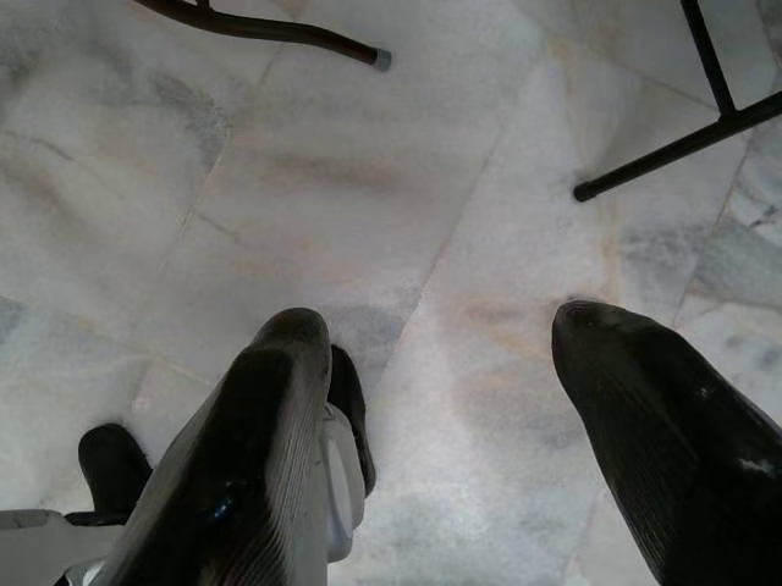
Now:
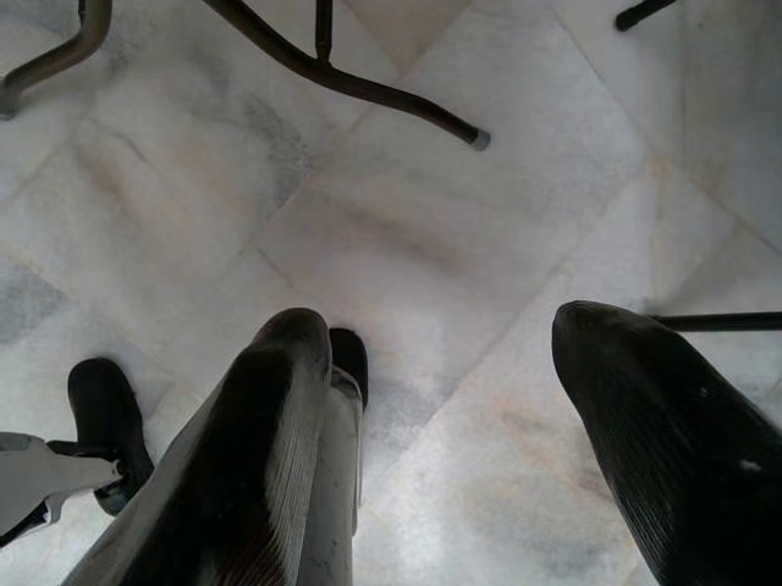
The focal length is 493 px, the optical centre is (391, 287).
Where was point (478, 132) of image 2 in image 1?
[378, 52]
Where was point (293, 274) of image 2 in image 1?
[238, 229]
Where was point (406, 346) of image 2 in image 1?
[361, 270]
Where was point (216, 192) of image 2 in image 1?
[146, 171]
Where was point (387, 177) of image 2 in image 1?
[304, 117]
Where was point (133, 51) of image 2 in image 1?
[31, 58]
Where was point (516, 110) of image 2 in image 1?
[410, 25]
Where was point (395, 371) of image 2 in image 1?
[357, 296]
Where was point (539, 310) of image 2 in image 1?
[479, 204]
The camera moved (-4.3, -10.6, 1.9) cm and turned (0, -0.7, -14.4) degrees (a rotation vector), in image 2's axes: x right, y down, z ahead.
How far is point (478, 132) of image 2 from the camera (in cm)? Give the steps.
In image 1: (378, 52)
Lens distortion: small
With the camera's turn undone = (378, 52) rotated by (0, 0.7, 14.4) degrees = (443, 57)
Disparity in y = 57 - 132 = -75 px
Pixels from centre = 57 - 287 = -230 px
Depth = (focal length * move down - pixels from centre * move ahead) / disparity = (493 * (-10.6) - (-230) * 1.9) / (-75) = (-5225.8 - (-437)) / (-75) = -4788.8 / (-75) = 63.9 cm
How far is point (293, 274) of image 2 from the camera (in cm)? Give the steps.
In image 1: (238, 229)
Lens distortion: small
With the camera's turn undone = (238, 229) rotated by (0, 0.7, 14.4) degrees = (264, 194)
Disparity in y = 194 - 274 = -80 px
Pixels from centre = 194 - 287 = -93 px
Depth = (focal length * move down - pixels from centre * move ahead) / disparity = (493 * (-10.6) - (-93) * 1.9) / (-80) = (-5225.8 - (-176.7)) / (-80) = -5049.1 / (-80) = 63.1 cm
